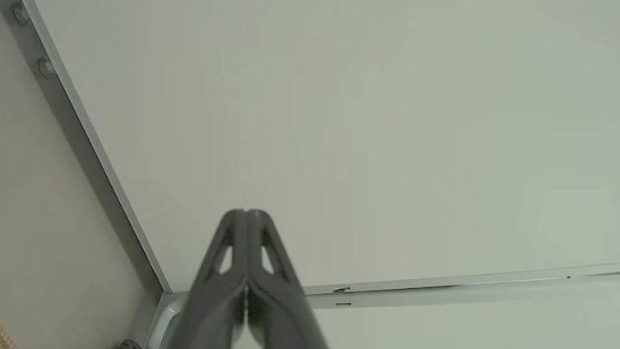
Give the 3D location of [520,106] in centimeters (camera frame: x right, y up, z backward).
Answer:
(33.2, 10.4, -71.8)

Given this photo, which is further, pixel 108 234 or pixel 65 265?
pixel 108 234

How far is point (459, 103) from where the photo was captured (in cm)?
72.0

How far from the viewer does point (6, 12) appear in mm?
685

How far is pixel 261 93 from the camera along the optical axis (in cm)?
72.5

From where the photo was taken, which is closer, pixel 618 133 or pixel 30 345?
pixel 30 345

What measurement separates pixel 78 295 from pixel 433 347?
0.826 meters

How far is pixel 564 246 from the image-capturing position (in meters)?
0.836

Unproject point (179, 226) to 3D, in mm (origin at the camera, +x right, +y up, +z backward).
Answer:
(-280, -111, -837)

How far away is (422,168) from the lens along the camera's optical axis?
0.779 m

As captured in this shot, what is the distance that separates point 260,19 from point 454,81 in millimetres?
324

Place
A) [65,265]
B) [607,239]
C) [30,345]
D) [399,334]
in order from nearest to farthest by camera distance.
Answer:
[30,345] < [65,265] < [607,239] < [399,334]

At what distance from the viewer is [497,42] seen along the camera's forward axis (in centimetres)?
67.6

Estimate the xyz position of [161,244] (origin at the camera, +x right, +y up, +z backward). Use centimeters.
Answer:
(-33.1, -15.4, -85.7)

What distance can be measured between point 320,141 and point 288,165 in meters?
0.074

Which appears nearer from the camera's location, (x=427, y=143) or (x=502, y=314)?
(x=427, y=143)

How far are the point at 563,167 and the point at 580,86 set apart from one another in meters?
0.138

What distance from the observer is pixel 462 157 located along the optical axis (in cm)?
76.2

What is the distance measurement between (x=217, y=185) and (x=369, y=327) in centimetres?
50.3

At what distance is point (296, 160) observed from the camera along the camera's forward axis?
0.783m

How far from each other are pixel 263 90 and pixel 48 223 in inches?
18.61

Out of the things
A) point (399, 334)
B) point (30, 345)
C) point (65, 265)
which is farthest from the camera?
point (399, 334)

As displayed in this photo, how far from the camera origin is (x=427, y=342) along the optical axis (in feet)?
3.200
